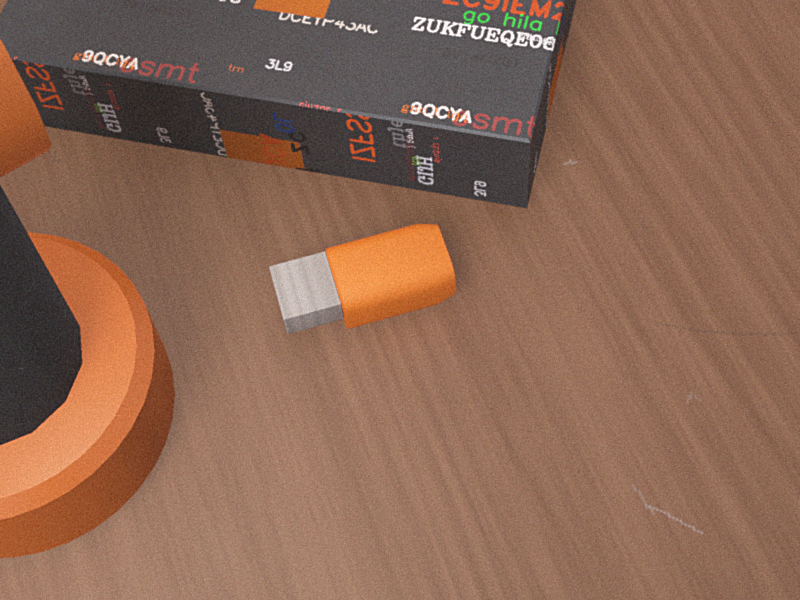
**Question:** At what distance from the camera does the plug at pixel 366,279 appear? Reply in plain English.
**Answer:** I'd estimate 0.377 m.

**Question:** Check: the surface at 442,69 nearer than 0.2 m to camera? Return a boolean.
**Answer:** false

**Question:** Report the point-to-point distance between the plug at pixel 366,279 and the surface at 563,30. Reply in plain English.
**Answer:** I get 0.112 m.

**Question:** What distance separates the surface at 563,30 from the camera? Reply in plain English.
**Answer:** Somewhere near 0.419 m.

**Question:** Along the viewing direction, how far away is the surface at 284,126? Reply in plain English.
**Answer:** The surface at 284,126 sits about 0.401 m away.

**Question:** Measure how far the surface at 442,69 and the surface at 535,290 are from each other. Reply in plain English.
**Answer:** 0.073 m or so.

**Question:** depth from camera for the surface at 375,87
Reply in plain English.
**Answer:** The surface at 375,87 sits about 0.390 m away.

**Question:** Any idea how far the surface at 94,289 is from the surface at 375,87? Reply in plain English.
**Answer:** It comes to 0.104 m.

